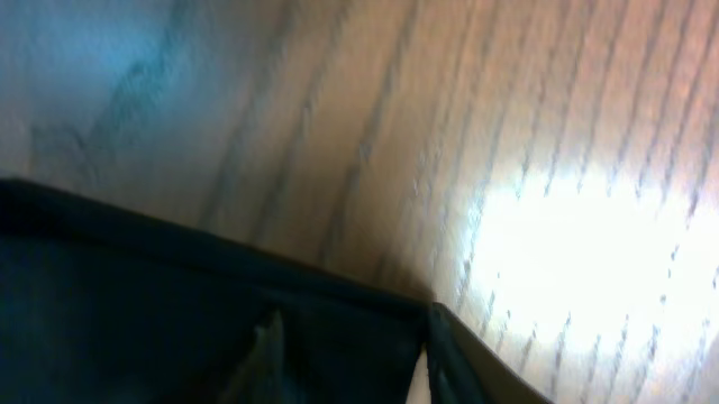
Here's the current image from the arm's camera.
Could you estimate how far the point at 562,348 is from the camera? That's 9.2 cm.
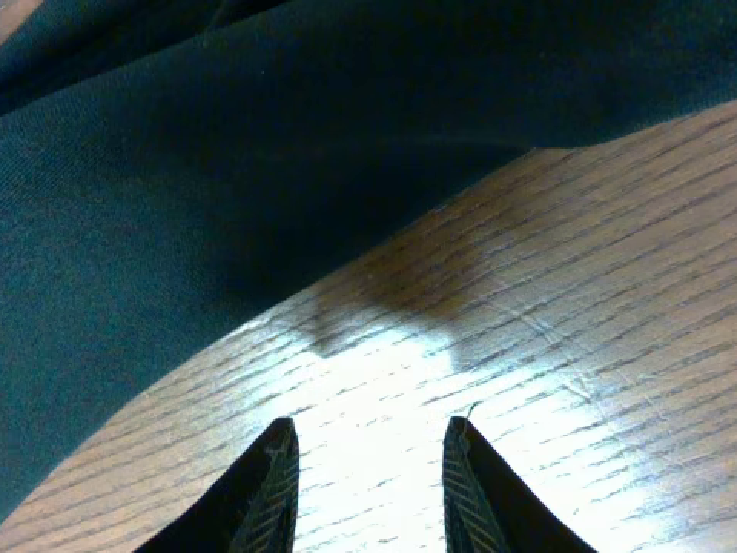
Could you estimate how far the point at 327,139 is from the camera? That's 9.6 cm.
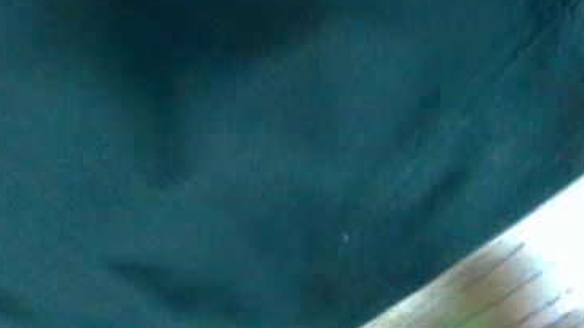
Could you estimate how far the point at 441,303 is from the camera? That's 14.8 cm.
